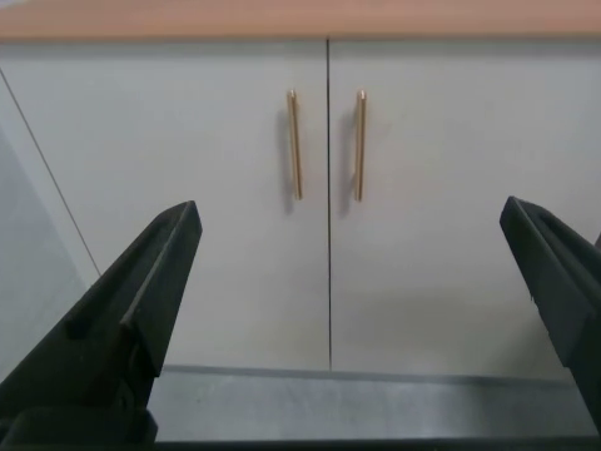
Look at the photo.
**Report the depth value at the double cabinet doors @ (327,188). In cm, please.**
54.4 cm

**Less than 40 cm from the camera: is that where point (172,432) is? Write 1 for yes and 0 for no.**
0

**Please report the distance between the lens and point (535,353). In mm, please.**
723 mm

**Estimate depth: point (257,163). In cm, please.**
53.0 cm

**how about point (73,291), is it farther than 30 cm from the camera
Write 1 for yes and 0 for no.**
1

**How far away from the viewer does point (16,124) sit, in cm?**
53.3 cm

